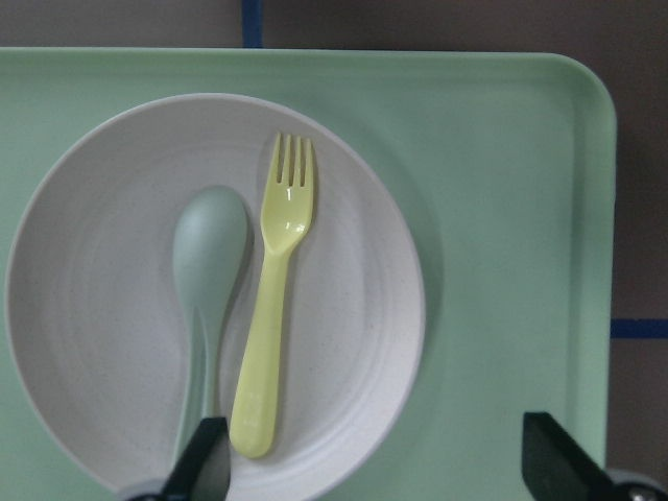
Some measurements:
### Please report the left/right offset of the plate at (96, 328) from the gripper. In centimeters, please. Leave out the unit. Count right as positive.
-13.6

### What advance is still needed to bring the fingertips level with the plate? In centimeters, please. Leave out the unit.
8.9

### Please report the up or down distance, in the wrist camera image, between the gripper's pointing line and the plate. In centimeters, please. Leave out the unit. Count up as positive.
0.9

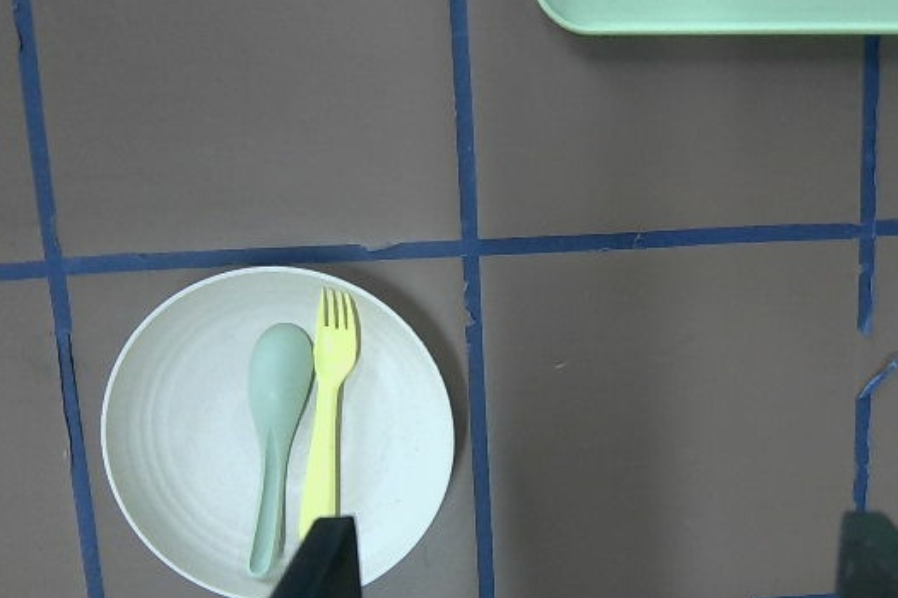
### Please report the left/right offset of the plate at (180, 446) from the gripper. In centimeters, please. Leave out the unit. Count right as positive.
-22.8

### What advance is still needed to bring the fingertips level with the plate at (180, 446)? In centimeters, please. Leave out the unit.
29.3

